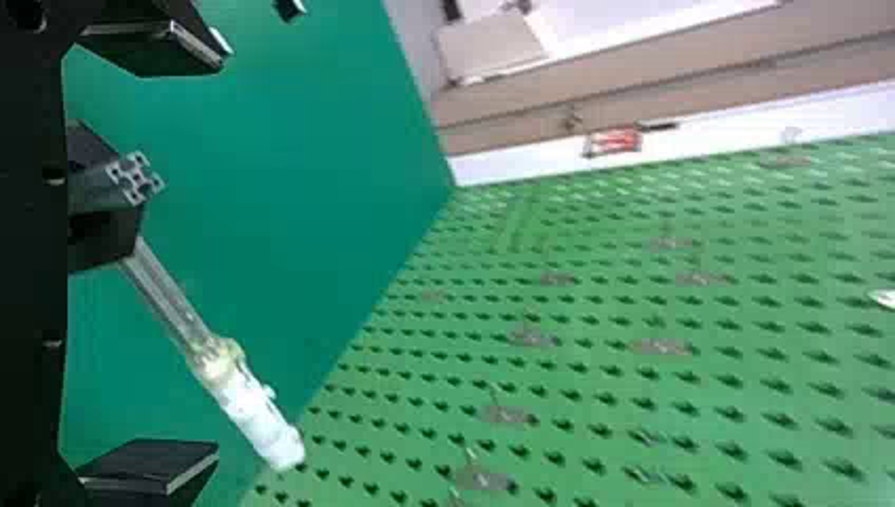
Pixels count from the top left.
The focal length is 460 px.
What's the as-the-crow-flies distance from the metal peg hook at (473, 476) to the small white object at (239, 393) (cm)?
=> about 35.0 cm
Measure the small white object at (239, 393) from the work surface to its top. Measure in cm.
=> about 33.7 cm
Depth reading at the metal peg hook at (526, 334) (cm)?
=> about 78.6 cm
